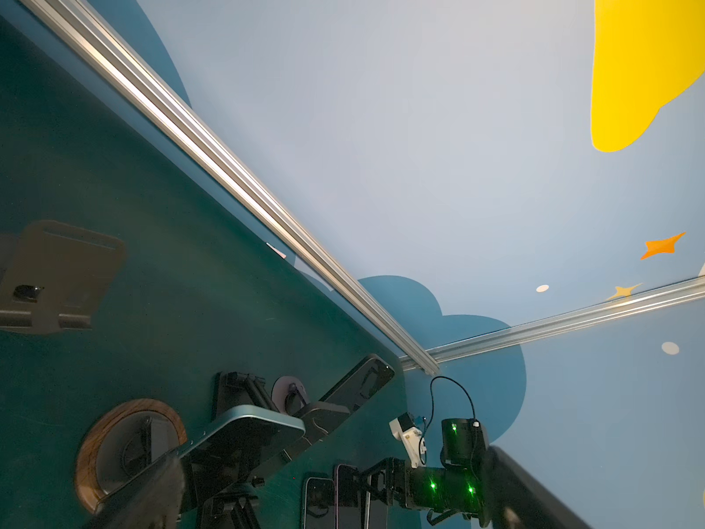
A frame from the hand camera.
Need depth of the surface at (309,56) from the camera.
33.8 centimetres

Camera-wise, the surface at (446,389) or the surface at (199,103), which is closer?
the surface at (199,103)

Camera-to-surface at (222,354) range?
36.6 centimetres

